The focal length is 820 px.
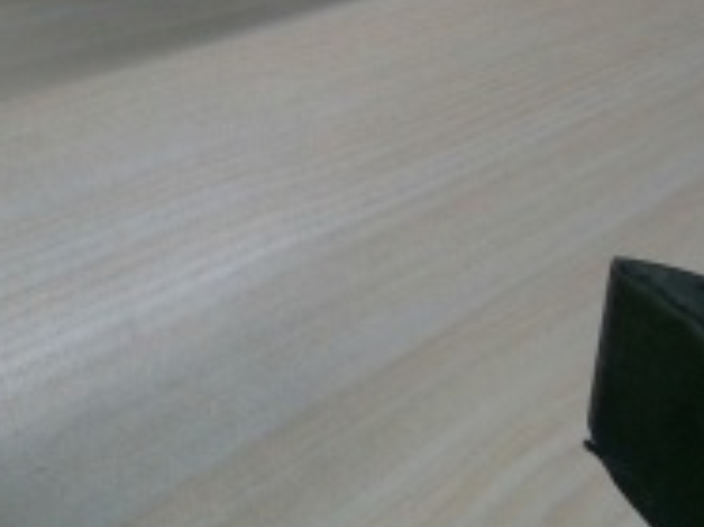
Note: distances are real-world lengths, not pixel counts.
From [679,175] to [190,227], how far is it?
5.89 inches

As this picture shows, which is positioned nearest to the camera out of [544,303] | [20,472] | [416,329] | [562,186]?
[20,472]

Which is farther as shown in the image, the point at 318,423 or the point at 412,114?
the point at 412,114

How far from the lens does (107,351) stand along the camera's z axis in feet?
0.449

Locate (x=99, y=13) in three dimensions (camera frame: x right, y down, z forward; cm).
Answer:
(-5.5, -5.5, 17.3)

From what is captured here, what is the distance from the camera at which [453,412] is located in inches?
6.54

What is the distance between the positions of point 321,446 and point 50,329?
0.052 metres

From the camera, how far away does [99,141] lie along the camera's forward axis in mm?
157

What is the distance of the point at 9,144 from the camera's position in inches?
5.77

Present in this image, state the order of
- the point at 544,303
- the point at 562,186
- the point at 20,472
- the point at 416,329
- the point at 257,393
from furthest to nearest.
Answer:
the point at 562,186
the point at 544,303
the point at 416,329
the point at 257,393
the point at 20,472

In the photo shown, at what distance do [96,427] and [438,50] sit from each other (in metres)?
0.139

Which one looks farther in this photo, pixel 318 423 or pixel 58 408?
pixel 318 423

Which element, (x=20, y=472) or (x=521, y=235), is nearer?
(x=20, y=472)

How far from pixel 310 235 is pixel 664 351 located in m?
0.093

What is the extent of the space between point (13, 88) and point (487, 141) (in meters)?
0.116

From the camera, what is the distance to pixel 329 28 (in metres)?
0.205

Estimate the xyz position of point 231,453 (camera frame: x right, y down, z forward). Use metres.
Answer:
(-0.021, 0.033, 0.139)

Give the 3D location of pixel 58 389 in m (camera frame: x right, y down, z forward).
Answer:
(-0.048, 0.021, 0.130)

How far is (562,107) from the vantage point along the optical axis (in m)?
0.234

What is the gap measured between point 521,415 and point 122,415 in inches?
3.27

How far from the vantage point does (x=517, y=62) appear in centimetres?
23.5

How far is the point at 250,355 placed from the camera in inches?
5.91

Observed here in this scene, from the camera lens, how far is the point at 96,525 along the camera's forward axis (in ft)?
0.403
